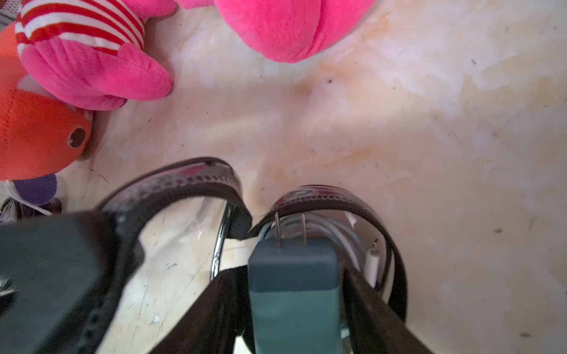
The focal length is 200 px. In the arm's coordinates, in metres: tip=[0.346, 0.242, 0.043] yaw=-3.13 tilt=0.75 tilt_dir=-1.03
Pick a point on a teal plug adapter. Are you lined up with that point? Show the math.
Teal plug adapter: at (294, 294)
Spot straight below the gripper: (286, 287)
Gap right in the image ≈ 0.011 m
Gap up in the image ≈ 0.004 m
Image right, in the arm's axes = (cos(yaw), sin(yaw)) = (cos(-3.13), sin(-3.13)) = (-1.000, -0.012)
Image up, in the arm's axes = (-sin(yaw), cos(yaw)) = (0.012, -1.000)
Move = gap right * image right + gap up * image up = 0.011 * (-1.000, -0.012) + 0.004 * (0.012, -1.000) = (-0.011, -0.004) m
New position = tip + move = (0.346, 0.242) + (-0.011, -0.004) = (0.335, 0.238) m
Length of the move = sqrt((-0.011)^2 + (-0.004)^2) = 0.012 m
Lined up (within 0.02 m)? 0.012 < 0.02, so yes
